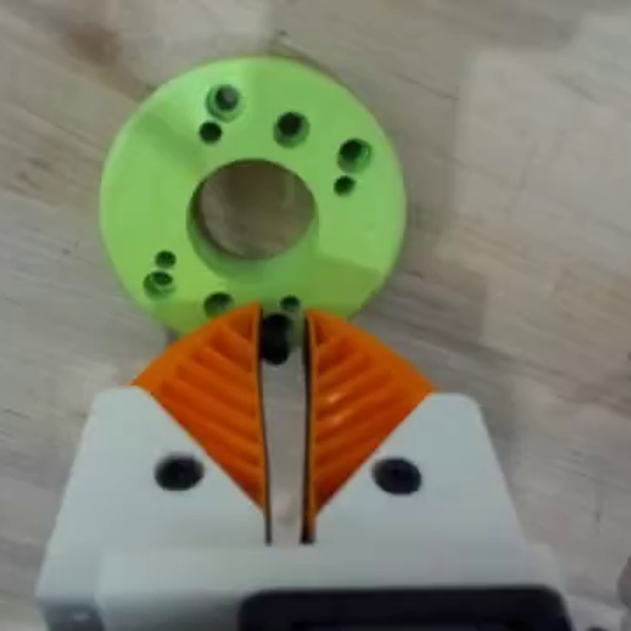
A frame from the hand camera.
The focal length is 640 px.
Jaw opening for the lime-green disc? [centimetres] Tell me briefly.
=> About 8.4 cm, judging by the image.
